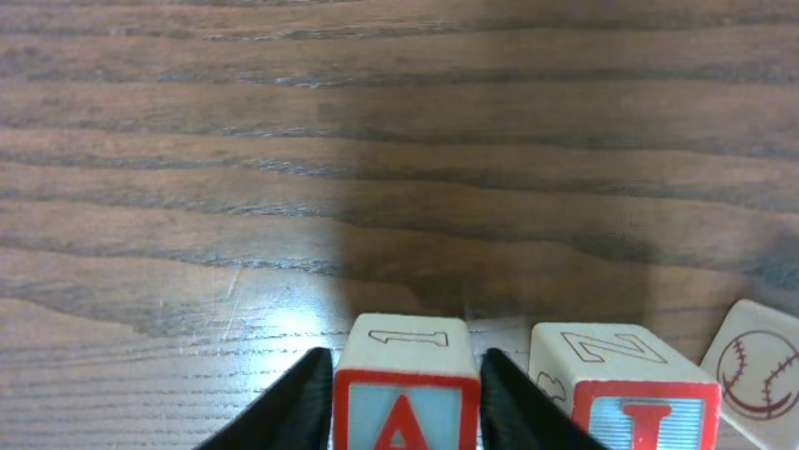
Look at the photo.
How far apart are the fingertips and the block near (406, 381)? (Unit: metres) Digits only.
0.017
